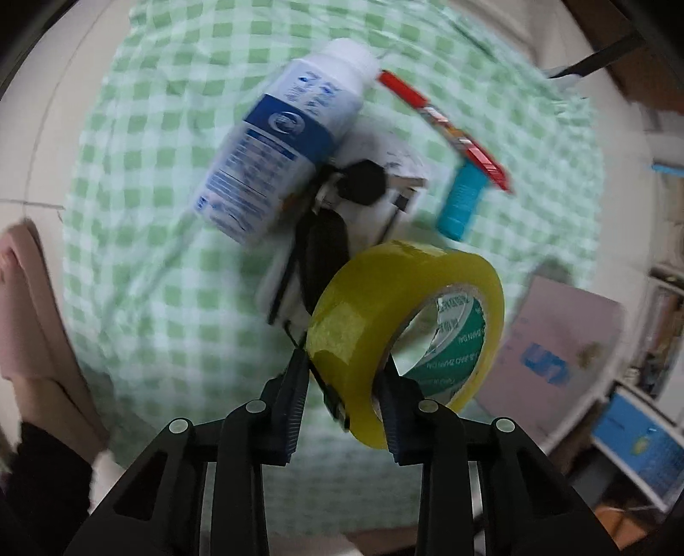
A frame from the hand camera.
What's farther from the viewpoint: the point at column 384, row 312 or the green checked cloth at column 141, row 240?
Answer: The green checked cloth at column 141, row 240.
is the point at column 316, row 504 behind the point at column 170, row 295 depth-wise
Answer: Yes.
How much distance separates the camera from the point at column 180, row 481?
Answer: Approximately 42 mm.
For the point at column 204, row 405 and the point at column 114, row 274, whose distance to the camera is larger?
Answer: The point at column 204, row 405.
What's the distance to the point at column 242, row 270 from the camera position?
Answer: Approximately 182 mm.
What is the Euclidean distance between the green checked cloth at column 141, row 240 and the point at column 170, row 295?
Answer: Approximately 49 mm.
